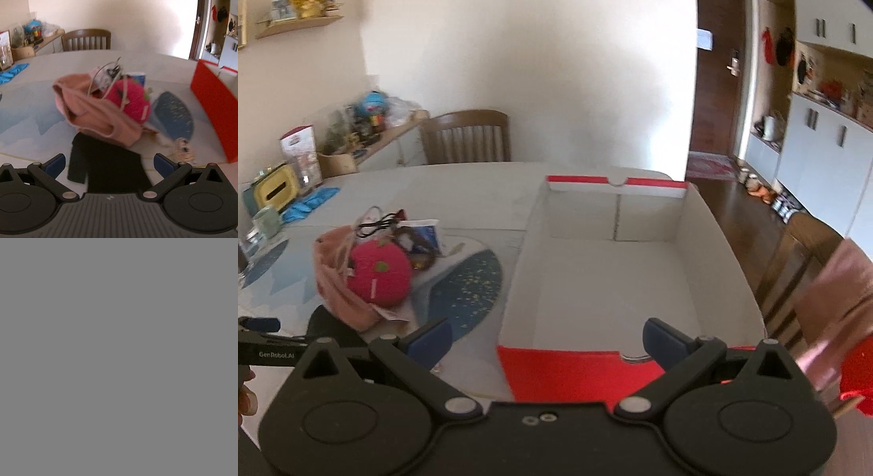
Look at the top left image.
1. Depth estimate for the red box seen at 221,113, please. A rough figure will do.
26 centimetres
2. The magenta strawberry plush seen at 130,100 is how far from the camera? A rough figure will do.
22 centimetres
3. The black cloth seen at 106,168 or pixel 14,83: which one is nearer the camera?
The black cloth seen at 106,168
